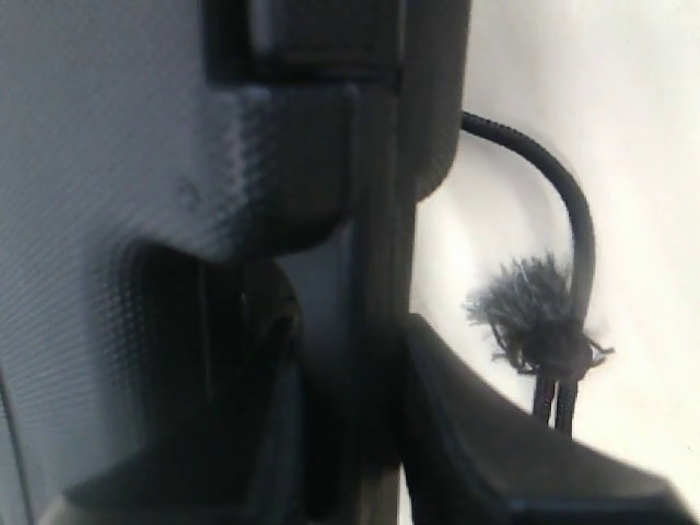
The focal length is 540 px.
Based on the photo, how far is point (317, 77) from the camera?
0.065 meters

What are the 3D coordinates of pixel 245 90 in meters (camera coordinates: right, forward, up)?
(-0.012, 0.061, 0.017)

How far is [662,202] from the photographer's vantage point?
7.65 inches

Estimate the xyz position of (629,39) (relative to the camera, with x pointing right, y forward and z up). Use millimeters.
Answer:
(94, 181, 66)

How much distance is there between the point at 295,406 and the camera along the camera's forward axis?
0.264 feet

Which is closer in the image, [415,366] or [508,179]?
[415,366]

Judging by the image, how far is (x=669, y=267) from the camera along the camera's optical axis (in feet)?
0.658

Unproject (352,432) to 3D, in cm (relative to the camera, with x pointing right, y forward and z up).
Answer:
(0.1, 8.6, -3.1)

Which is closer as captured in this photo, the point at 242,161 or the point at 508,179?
the point at 242,161

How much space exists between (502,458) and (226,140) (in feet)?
0.158

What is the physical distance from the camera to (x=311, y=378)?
85mm

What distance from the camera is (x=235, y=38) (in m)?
0.062

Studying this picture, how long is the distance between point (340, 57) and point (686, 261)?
0.185m

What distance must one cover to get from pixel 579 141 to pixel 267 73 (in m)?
0.161

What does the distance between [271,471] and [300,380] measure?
25 mm

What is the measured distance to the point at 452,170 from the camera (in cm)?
20.7

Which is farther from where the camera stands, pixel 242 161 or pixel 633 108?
pixel 633 108

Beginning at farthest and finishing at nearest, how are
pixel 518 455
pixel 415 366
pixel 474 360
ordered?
pixel 474 360 → pixel 415 366 → pixel 518 455

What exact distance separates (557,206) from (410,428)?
15.3 centimetres

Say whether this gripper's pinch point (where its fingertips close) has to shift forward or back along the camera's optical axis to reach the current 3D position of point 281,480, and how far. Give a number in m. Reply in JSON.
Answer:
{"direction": "back", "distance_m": 0.061}

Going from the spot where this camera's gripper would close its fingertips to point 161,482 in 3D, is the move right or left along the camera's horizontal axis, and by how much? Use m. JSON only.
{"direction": "left", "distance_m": 0.021}

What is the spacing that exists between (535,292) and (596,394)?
0.172ft

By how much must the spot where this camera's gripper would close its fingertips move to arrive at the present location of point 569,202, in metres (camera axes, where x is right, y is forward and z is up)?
(0.080, 0.080, 0.045)

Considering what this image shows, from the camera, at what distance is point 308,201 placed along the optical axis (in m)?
0.068

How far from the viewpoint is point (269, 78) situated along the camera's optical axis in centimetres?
6.3

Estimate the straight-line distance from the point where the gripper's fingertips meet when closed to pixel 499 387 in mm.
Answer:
131

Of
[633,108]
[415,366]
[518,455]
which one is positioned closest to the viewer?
[518,455]
